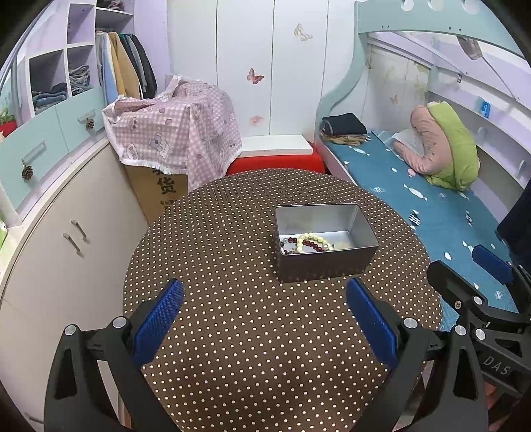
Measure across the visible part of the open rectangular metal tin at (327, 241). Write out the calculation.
Actual size ≈ 11.7 cm
Endpoints: (325, 204), (329, 278)
Apparent size = sqrt((329 - 325)^2 + (278 - 204)^2) = 74 px
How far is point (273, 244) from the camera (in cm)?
35.2
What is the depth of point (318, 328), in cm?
24.3
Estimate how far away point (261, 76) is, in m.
1.247
